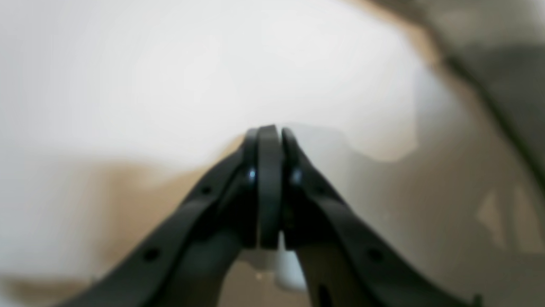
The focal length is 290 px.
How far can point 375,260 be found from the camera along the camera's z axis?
64 millimetres

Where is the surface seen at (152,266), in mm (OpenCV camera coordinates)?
(-25, 24, 59)

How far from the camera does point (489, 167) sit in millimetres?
117

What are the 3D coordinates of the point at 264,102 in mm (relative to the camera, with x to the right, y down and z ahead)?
(-4, -23, 133)

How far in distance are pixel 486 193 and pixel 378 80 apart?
0.212 feet

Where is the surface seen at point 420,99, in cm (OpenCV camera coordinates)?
(5.9, -2.2, 11.7)

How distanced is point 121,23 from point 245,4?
0.210 feet

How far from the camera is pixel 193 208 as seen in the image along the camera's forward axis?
0.255 ft

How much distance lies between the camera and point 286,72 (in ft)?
0.418

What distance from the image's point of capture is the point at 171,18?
134mm

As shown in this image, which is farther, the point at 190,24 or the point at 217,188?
the point at 190,24

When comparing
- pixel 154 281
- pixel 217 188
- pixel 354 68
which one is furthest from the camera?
pixel 354 68

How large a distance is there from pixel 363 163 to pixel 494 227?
6.0cm

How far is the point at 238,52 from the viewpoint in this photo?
130mm

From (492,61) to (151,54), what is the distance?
0.473ft

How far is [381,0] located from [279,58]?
0.045 m

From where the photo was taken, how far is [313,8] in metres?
0.119

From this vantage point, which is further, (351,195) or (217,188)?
(351,195)

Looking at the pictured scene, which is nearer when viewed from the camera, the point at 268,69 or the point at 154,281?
the point at 154,281

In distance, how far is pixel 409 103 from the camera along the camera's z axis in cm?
11.8

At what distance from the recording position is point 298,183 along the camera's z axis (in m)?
0.090

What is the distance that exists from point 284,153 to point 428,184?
0.066 m

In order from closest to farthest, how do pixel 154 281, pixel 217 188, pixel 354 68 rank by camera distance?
pixel 154 281
pixel 217 188
pixel 354 68
